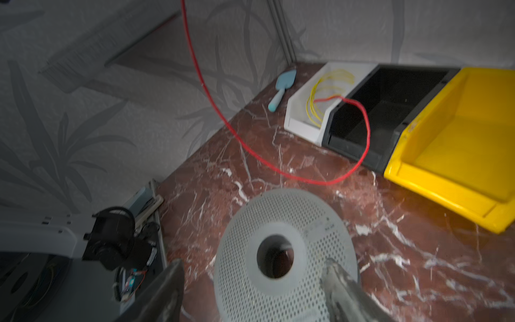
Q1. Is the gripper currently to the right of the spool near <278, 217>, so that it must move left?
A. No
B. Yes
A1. A. No

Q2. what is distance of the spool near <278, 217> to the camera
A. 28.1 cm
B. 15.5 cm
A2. A. 28.1 cm

